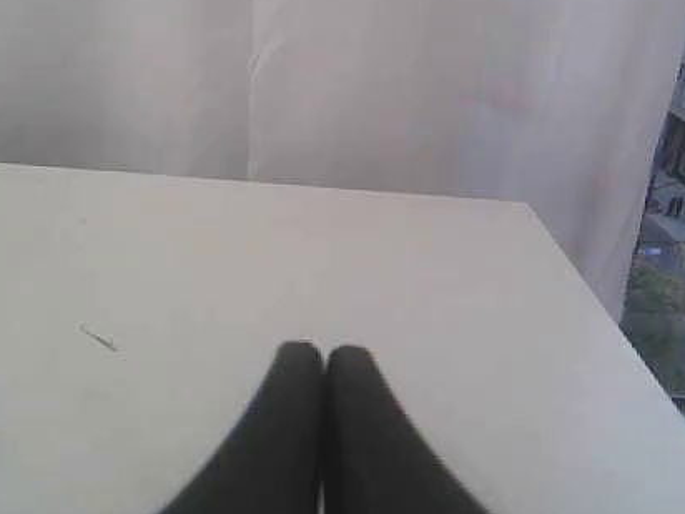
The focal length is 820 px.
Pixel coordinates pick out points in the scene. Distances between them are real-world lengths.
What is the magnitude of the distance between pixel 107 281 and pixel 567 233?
475 mm

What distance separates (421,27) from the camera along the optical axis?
0.728 m

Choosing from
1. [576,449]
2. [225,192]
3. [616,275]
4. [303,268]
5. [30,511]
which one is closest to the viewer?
[30,511]

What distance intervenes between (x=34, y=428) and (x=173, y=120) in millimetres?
394

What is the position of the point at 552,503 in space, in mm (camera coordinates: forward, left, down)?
(408, -100, 116)

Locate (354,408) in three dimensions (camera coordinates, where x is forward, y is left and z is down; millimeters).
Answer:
(92, -1, 17)

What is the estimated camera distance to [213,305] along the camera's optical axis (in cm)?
54.3

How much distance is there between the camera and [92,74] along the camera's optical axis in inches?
28.84

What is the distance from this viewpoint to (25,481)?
393 millimetres

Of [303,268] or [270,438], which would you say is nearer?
[270,438]

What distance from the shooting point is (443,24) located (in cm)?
72.7

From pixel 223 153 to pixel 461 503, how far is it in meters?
0.720

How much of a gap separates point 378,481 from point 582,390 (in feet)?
1.448

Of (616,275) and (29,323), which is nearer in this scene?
(29,323)

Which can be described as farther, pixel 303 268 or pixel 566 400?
pixel 303 268

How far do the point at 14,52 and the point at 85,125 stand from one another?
0.089m

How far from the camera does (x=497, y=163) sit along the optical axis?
2.612 ft

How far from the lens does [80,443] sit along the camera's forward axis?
41.8 centimetres

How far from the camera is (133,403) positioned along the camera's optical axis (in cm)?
44.9

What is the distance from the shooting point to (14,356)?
1.572ft

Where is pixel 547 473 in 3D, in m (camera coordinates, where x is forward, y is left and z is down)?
(0.426, -0.102, 0.107)

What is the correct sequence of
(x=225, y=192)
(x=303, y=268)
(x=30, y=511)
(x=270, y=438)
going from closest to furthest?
(x=270, y=438) < (x=30, y=511) < (x=303, y=268) < (x=225, y=192)
